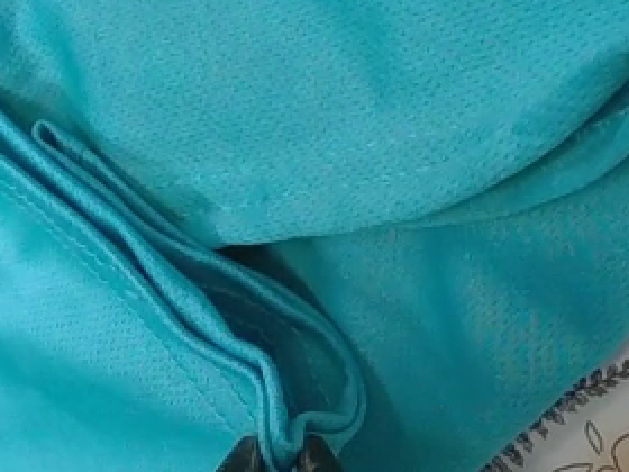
Can you tell how far pixel (486, 342) is from the camera?

14.3 centimetres.

Is the separation between pixel (493, 230) and the camera under 30 centimetres?

Yes.

Tell me how far into the scene pixel (562, 443) sits, measured from the camera.

14.3 centimetres.

Estimate the camera's range to pixel (37, 297).

18.8 centimetres.

Let me know the depth of pixel (32, 374).

19.7 centimetres.

How long would a straight line from pixel (32, 374) to pixel (383, 201) be?

9.9 centimetres.

